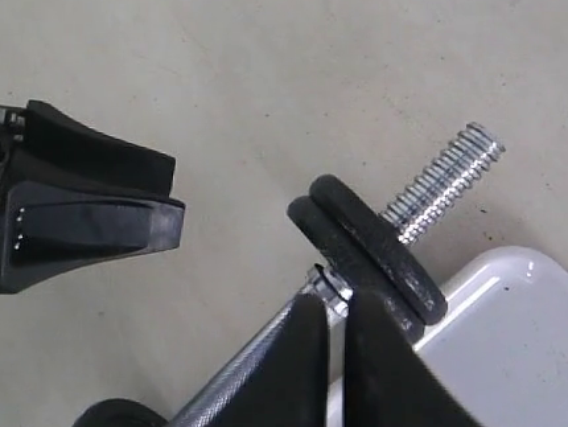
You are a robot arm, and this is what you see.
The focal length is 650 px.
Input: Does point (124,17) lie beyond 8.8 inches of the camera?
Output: Yes.
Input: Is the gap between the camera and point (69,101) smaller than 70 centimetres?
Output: Yes.
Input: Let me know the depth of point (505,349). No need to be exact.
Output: About 34 centimetres.
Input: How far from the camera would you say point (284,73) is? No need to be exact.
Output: About 41 centimetres.
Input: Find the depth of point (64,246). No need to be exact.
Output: About 24 centimetres.
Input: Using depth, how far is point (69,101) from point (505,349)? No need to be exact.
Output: About 33 centimetres.
